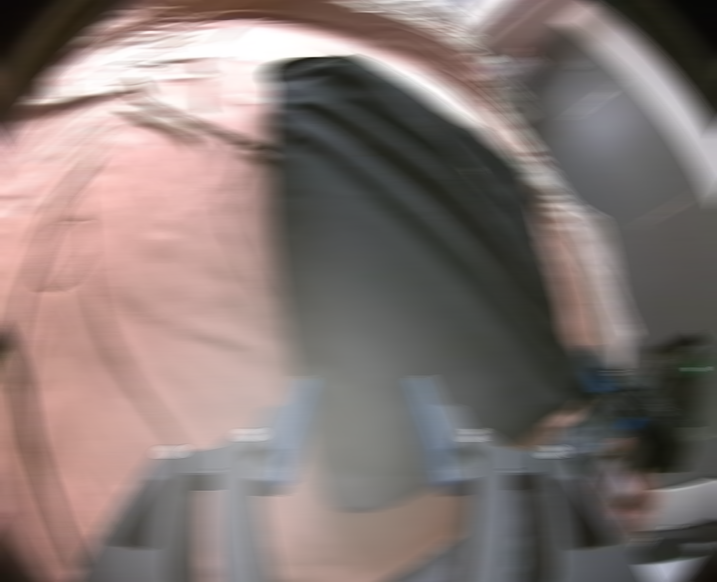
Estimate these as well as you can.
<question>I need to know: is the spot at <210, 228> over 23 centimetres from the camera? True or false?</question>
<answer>False.</answer>
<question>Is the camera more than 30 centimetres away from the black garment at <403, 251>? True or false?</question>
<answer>False.</answer>
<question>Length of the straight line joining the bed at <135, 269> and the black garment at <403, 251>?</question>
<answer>15.2 centimetres.</answer>
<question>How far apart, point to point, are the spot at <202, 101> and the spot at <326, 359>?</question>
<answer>25.5 centimetres.</answer>
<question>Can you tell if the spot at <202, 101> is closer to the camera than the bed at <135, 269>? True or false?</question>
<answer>False.</answer>
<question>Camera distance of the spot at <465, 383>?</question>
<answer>14.1 centimetres.</answer>
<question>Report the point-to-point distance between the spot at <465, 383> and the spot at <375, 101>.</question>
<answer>19.5 centimetres.</answer>
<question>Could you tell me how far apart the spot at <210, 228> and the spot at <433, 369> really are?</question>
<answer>15.1 centimetres.</answer>
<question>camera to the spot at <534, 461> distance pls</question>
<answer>6.5 centimetres.</answer>
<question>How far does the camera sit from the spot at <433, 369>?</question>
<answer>13.6 centimetres.</answer>
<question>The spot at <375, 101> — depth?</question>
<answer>15.5 centimetres.</answer>
